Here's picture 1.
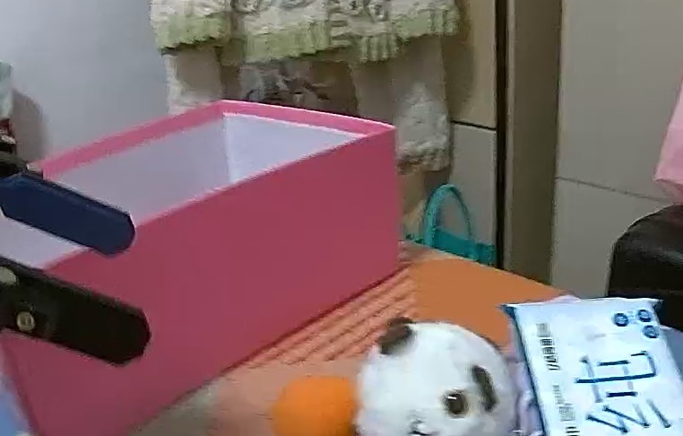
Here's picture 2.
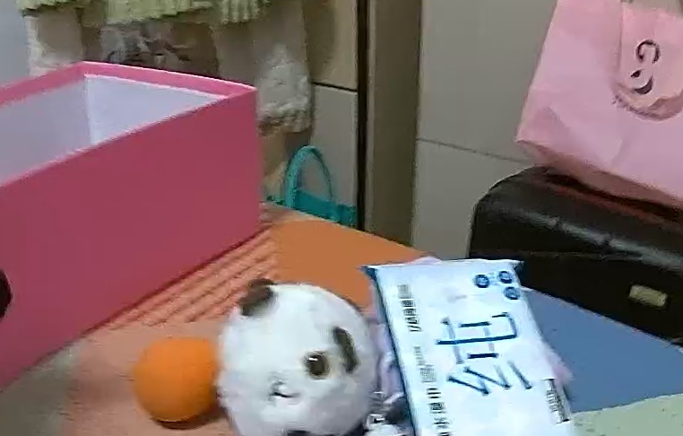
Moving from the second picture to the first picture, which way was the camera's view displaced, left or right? left
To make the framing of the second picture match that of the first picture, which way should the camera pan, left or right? left
